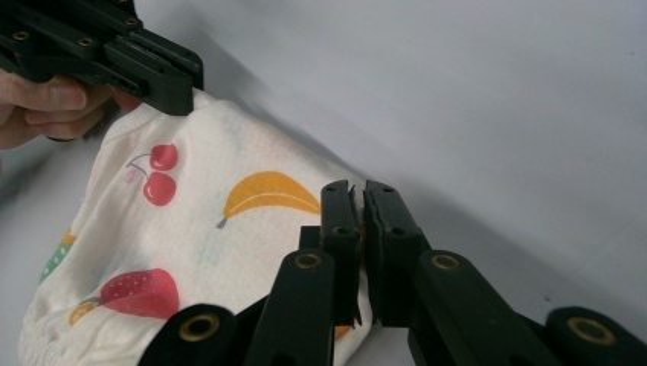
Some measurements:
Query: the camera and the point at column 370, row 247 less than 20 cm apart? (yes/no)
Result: Yes.
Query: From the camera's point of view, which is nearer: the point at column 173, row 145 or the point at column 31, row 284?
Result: It looks like the point at column 173, row 145 is nearer.
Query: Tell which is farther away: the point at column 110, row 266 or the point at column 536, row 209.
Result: It would be the point at column 110, row 266.
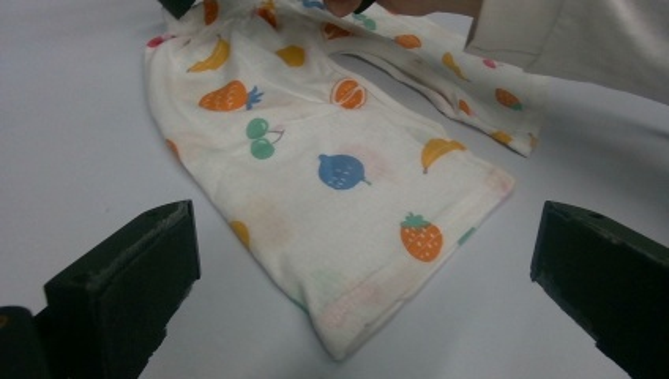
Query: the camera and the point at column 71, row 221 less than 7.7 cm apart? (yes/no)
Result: No.
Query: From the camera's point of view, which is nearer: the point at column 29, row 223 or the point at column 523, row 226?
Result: It looks like the point at column 29, row 223 is nearer.
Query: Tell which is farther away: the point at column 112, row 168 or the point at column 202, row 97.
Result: It would be the point at column 202, row 97.
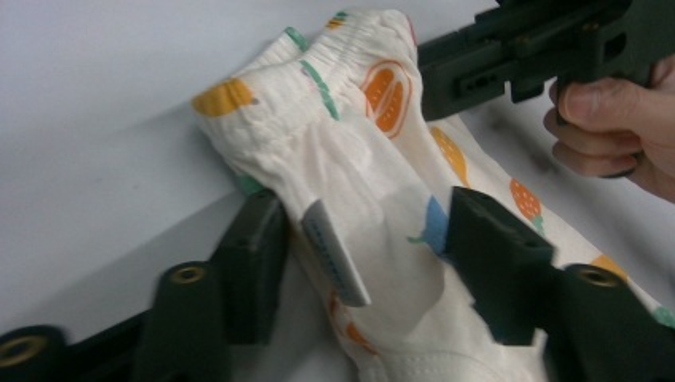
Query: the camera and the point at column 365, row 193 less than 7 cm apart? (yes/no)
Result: No.
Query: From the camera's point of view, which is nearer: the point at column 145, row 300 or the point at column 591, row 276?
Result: It looks like the point at column 591, row 276 is nearer.
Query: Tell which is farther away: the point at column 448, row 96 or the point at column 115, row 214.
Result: It would be the point at column 448, row 96.
